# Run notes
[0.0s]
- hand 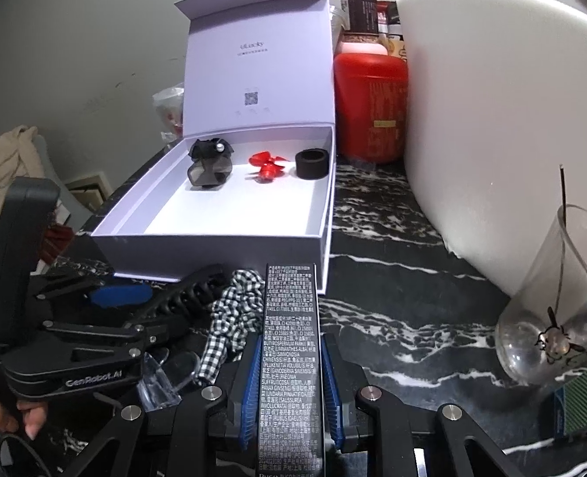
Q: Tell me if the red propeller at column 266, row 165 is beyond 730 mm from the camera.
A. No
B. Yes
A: A
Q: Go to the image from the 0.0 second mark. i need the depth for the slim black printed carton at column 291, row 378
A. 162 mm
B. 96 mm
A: B
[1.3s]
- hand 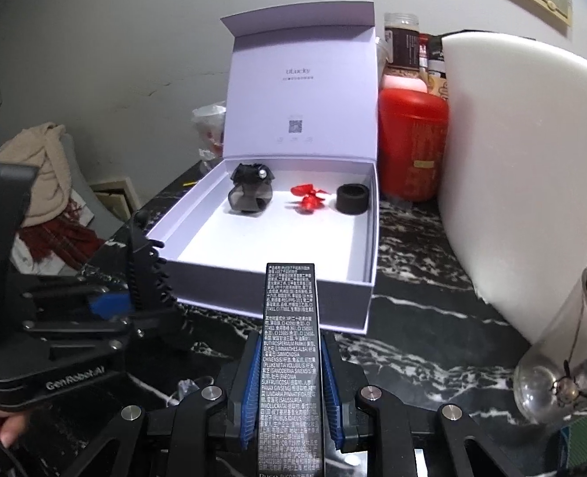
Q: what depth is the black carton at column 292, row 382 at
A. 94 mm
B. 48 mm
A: A
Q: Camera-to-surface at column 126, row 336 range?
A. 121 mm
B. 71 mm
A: A
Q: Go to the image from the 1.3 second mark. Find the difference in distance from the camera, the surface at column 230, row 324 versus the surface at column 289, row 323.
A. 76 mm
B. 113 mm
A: B
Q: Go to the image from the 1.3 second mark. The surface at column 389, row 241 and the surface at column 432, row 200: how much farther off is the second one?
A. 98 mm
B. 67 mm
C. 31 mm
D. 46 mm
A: B
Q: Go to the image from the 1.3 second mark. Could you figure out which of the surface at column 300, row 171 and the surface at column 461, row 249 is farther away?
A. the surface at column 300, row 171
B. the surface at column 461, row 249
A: A
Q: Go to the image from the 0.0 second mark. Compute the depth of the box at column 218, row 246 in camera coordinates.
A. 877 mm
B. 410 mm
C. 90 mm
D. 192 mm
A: D
